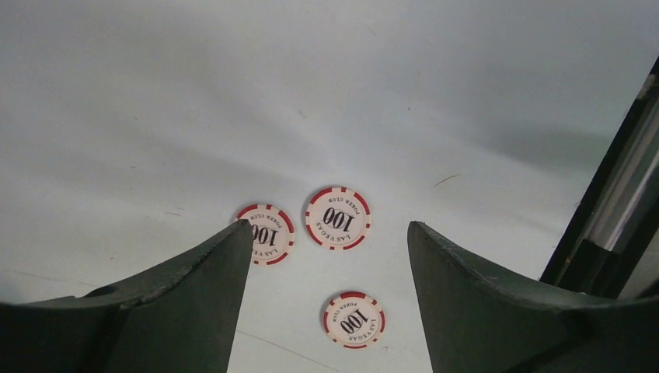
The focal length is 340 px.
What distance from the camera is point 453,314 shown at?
0.305ft

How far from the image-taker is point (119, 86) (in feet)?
0.66

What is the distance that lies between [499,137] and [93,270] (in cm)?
27.5

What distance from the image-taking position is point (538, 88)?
0.609 ft

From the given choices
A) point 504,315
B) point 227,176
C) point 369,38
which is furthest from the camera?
point 227,176

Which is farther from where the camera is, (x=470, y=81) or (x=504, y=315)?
(x=470, y=81)

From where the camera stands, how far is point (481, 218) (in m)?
0.20

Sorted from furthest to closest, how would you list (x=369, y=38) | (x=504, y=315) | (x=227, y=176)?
(x=227, y=176) > (x=369, y=38) > (x=504, y=315)

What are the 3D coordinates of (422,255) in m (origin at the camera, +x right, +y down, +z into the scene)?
(0.034, 0.025, 0.125)

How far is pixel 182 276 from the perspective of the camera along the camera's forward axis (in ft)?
0.28

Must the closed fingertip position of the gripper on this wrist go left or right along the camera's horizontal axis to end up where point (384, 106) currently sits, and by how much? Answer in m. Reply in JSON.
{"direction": "right", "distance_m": 0.033}

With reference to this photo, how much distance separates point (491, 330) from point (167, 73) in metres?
0.21

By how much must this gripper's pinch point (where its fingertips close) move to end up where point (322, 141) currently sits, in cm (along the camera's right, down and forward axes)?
(-0.3, -4.5, 5.0)

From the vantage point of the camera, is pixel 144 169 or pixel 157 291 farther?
pixel 144 169

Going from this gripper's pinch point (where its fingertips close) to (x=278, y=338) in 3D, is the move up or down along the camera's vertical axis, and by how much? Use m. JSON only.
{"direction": "down", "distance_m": 0.085}

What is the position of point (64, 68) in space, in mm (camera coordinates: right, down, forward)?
(-163, -72, 202)

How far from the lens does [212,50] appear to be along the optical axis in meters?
0.19

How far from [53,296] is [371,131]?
0.810ft

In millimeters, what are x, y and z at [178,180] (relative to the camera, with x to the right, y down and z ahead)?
(-97, -4, 210)

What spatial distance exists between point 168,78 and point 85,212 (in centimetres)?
10.6

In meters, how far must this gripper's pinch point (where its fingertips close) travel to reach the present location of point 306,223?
0.06

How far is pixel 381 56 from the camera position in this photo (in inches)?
7.41

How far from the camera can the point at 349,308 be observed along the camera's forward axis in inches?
8.53

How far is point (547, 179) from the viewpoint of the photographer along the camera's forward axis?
195mm

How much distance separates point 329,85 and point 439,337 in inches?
5.61

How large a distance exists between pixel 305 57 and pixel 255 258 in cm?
12.7

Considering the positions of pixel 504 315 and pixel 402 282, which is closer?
pixel 504 315
